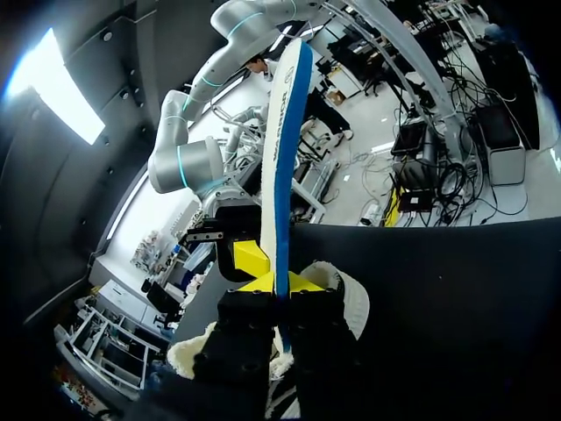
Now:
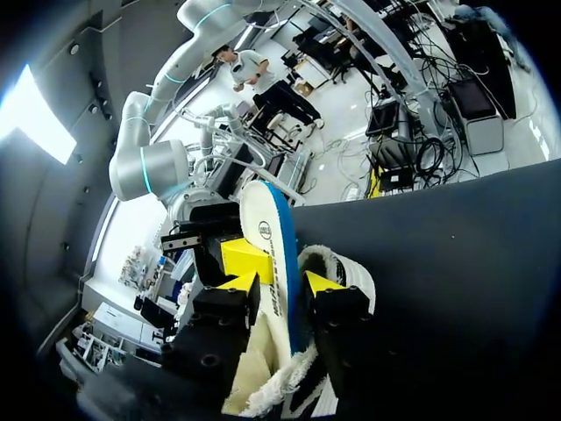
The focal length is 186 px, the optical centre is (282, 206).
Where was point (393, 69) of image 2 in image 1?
[423, 87]
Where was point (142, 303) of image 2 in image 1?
[150, 287]
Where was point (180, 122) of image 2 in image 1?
[211, 117]
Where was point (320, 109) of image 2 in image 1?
[350, 120]
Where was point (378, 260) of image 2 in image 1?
[375, 284]
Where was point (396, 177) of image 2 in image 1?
[416, 199]
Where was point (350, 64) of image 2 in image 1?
[382, 77]
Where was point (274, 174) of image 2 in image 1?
[298, 181]
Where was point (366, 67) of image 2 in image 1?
[397, 82]
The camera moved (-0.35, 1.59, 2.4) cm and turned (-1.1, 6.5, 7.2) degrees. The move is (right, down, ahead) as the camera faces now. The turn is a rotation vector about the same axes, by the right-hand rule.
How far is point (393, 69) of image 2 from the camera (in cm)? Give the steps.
Same point in image 1: (423, 87)
Lens distortion: too large to triangulate
Depth by eye ≈ 126.5 cm
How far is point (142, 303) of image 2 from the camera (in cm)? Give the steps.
Same point in image 1: (150, 287)
Lens distortion: too large to triangulate
Depth by eye ≈ 224.7 cm
